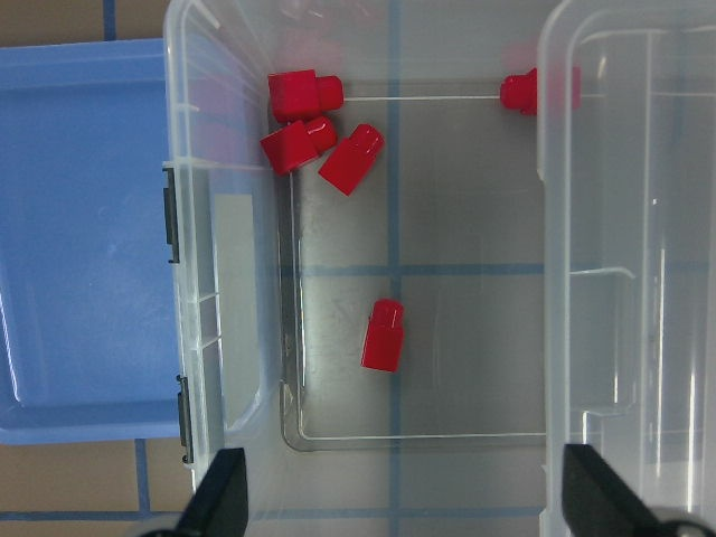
Q: sideways offset the blue tray at column 91, row 364 vs gripper
a. right 26 cm
b. left 26 cm
A: b
Q: Which direction, left or right, aligns the end effector with the red block at column 349, row 162?
a. left
b. right
A: a
Q: The red block at column 349, row 162: still ahead of the fingertips after they advance 10 cm in the direction they face?
a. No
b. Yes
A: b
Q: How far ahead of the fingertips is the blue tray at column 91, row 364, measured along the gripper's pointing direction?
a. 61 cm
b. 7 cm
c. 30 cm
d. 15 cm
A: c
Q: What is the up/down distance the TCP must travel in the tool frame to align with the red block at column 349, row 162?
a. down 11 cm
b. up 11 cm
A: b
